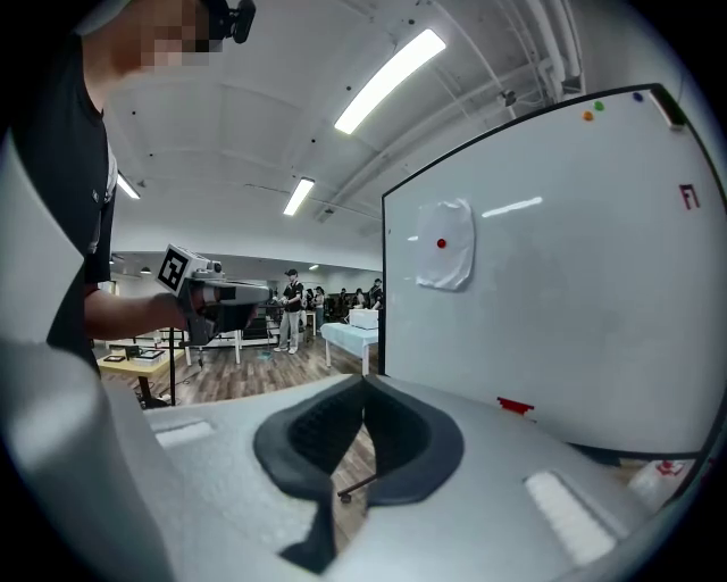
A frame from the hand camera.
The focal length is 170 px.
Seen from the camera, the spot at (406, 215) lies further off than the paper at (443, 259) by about 15 centimeters.
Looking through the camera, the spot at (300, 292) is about 380 centimeters away.
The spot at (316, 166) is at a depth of 280 centimeters.
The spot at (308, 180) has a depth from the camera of 218 centimeters.
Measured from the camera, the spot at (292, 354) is 339 centimeters away.
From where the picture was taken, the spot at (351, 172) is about 300 centimeters away.
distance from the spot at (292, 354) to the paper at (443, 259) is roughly 368 centimeters
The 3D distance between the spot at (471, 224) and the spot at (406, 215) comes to 31 centimeters.
